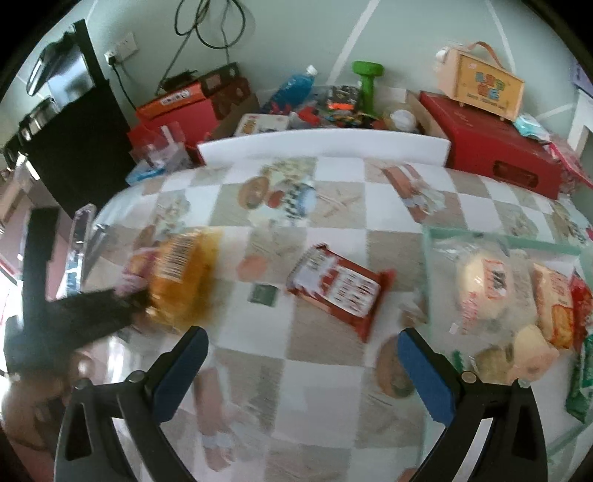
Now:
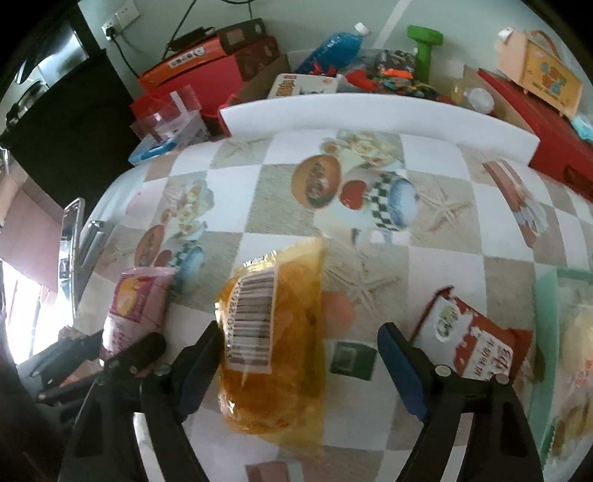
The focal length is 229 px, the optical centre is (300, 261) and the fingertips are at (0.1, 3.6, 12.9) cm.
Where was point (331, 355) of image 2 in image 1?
[248, 291]
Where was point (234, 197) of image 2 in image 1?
[202, 205]
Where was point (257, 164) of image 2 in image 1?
[219, 184]
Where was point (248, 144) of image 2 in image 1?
[214, 171]
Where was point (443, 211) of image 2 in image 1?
[335, 204]
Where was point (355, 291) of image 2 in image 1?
[268, 255]
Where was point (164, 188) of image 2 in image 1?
[156, 201]
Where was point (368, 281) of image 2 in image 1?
[277, 249]
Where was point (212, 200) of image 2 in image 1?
[189, 207]
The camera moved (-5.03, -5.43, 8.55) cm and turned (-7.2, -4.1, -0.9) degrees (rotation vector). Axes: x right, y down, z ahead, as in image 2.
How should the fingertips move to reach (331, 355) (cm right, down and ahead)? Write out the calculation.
Same point in image 1: (248, 291)
Lens distortion: small
Without the rotation = (248, 291) rotated by (7.2, 4.1, 0.9) degrees = (265, 261)
Parallax in y = 261 - 355 = -94 px
Pixels from centre = 261 - 261 = 0 px
Depth = (focal length · move down - pixels from centre · move ahead) / parallax = (229 · (-5.43) - 0 · 8.55) / (-94) = (-1243.47 - 0) / (-94) = -1243.47 / (-94) = 13.2 cm
Right of the camera ≈ 2.0 cm
Down from the camera ≈ 5.8 cm
From the fingertips = (right, down, depth) - fingertips = (2.0, 5.8, 13.2) - (0.1, 3.6, 12.9) = (1.9, 2.2, 0.3) cm
Between the fingers? no
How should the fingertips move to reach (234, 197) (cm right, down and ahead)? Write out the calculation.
Same point in image 1: (202, 205)
Lens distortion: too large to triangulate
Estimated depth ≈ 18.8 cm
Right of the camera ≈ -5.8 cm
Down from the camera ≈ -5.6 cm
From the fingertips = (right, down, depth) - fingertips = (-5.8, -5.6, 18.8) - (0.1, 3.6, 12.9) = (-5.9, -9.2, 5.9) cm
Between the fingers? no
